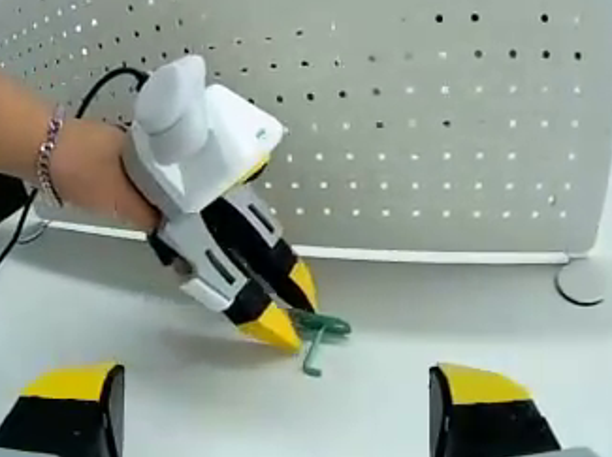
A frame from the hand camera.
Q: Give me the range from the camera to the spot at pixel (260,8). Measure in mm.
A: 267 mm.
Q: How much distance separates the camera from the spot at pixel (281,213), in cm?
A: 36.9 cm.
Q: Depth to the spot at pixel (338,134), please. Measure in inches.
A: 12.1 in.
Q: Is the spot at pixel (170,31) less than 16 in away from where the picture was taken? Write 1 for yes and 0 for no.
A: 1
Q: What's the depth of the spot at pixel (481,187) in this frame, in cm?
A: 29.6 cm.
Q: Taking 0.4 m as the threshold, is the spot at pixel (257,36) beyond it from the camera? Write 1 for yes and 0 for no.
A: 0
